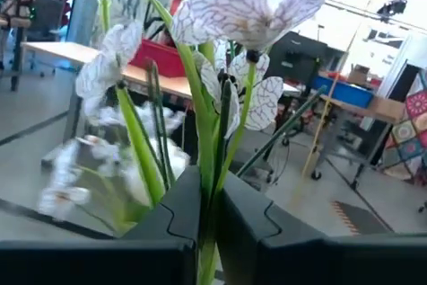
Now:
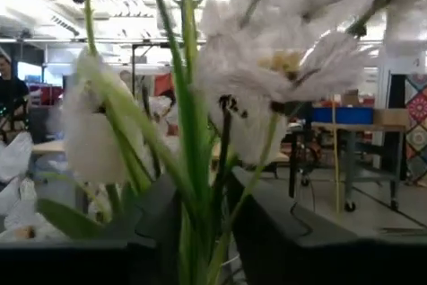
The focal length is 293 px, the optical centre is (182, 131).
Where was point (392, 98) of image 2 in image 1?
[397, 88]
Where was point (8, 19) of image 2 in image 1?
out of view
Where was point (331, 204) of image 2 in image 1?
[300, 168]
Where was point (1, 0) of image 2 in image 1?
out of view
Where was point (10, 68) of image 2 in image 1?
out of view
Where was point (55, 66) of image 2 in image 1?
out of view
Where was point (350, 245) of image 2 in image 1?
on the gripper
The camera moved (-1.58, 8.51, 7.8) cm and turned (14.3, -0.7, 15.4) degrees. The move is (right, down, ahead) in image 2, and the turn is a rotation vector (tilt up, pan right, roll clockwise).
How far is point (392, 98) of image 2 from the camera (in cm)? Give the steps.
Match in image 1: (397, 88)
Lens distortion: small
Corrected for the turn = (397, 88) rotated by (-14.3, 0.7, -15.4) degrees = (387, 106)
Parallax in y = 106 − 98 = 8 px, too small to triangulate
Depth by eye ≈ 419.3 cm
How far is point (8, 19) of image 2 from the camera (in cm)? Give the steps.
Match in image 1: out of view, so can't triangulate
Depth by eye ≈ 437.0 cm
